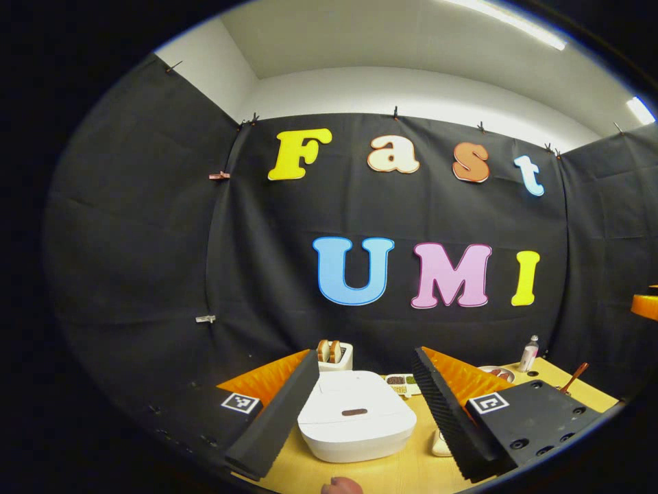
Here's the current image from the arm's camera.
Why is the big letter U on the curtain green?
The letter U is actually blue, not green.
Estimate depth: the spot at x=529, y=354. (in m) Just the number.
0.498
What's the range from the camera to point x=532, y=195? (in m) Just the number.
0.719
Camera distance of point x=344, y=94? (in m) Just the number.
1.029
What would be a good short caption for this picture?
Robot gripper facing colorful "Fast UMI" letters
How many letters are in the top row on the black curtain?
There are four letters in the top row.
